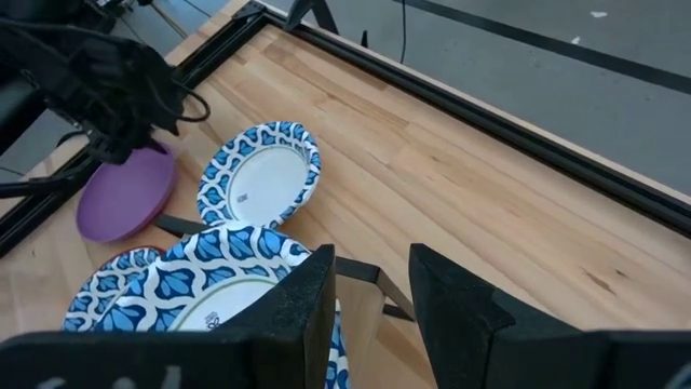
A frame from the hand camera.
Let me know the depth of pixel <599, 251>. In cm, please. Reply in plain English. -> Pixel <599, 251> is at a depth of 33.5 centimetres.
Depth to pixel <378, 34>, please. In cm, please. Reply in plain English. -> The estimated depth of pixel <378, 34> from the camera is 189.2 centimetres.
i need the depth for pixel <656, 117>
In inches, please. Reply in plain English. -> Pixel <656, 117> appears at a camera distance of 47.2 inches.
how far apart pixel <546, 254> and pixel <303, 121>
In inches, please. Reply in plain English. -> Going straight from pixel <546, 254> to pixel <303, 121> covers 15.0 inches.
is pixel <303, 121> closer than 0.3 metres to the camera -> no
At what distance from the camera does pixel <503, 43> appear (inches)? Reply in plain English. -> The camera sees pixel <503, 43> at a depth of 62.1 inches.
